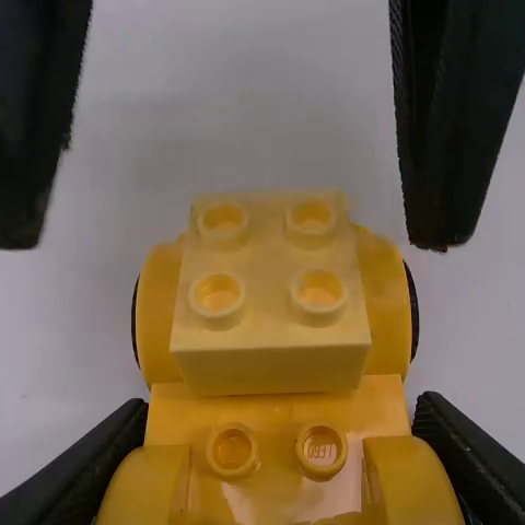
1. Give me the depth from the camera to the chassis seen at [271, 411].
7.7 cm
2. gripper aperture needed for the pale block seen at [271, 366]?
3.2 cm
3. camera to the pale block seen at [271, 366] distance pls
7.0 cm
